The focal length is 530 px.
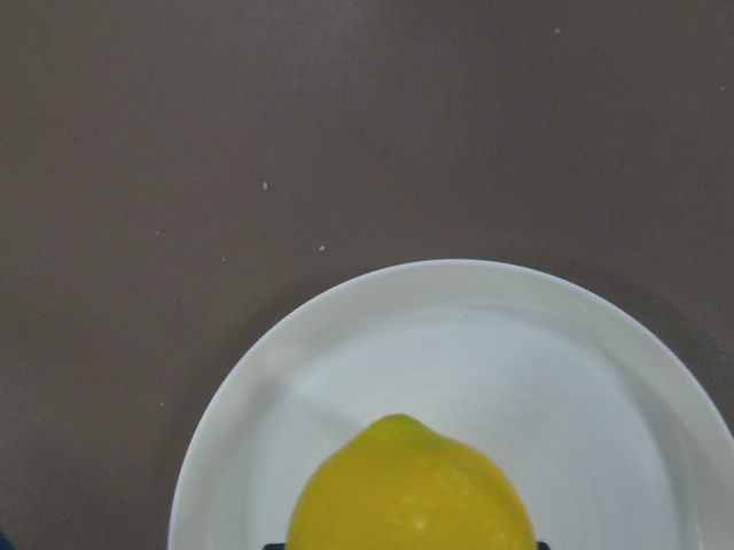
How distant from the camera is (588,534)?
0.171m

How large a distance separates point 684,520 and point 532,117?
148mm

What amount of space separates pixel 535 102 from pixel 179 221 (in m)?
0.144

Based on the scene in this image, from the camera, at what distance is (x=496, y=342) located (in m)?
0.180

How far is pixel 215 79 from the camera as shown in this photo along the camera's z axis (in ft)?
0.697

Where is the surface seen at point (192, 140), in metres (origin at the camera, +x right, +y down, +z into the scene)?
(-0.069, -0.054, 0.209)

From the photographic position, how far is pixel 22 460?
195 millimetres

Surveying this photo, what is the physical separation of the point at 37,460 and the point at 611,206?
231mm

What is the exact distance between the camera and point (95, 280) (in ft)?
0.666

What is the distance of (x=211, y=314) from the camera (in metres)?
0.198

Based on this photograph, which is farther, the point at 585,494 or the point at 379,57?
the point at 379,57

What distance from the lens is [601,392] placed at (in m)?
0.176

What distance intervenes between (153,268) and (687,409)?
0.628 feet

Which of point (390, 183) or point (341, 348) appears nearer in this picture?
point (341, 348)

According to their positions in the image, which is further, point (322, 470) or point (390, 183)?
point (390, 183)

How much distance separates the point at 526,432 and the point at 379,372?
2.07 inches

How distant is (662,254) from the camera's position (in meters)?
0.193

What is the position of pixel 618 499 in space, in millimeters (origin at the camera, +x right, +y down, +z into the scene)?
(81, 72, 171)

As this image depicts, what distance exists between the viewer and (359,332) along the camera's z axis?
0.591ft

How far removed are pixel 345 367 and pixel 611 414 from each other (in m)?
0.089

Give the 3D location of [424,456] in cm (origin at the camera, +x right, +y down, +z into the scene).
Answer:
(1.8, 5.6, 16.7)
